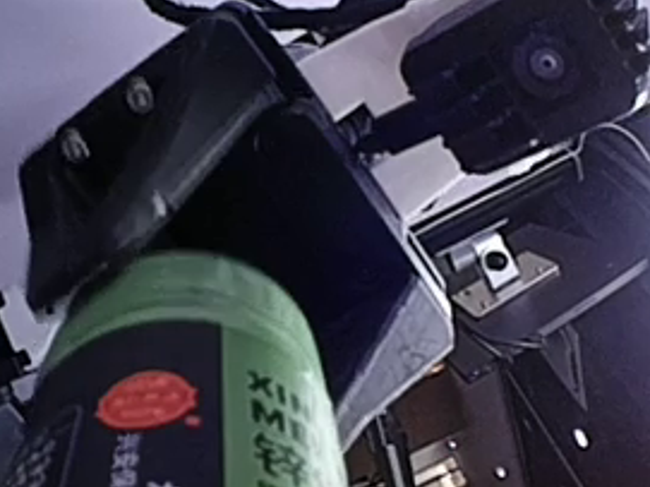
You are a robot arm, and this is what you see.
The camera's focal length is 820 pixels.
lens-to-point column 104, row 327 distance - 12.1 cm
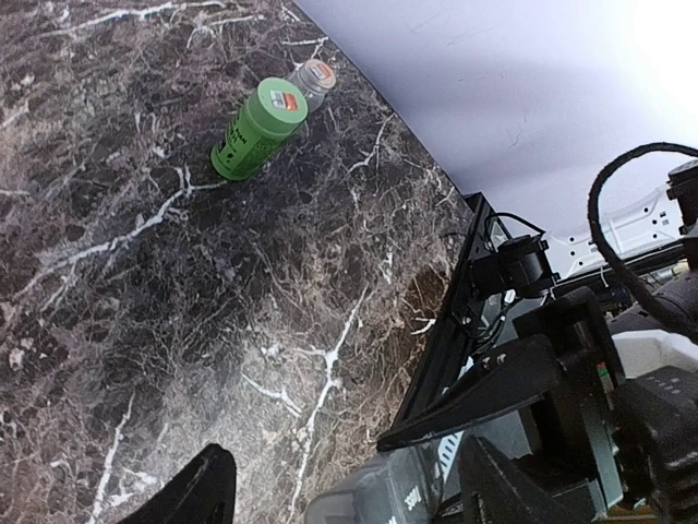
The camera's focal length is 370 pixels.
lens-to-point column 381, row 352 distance - 41.9 cm
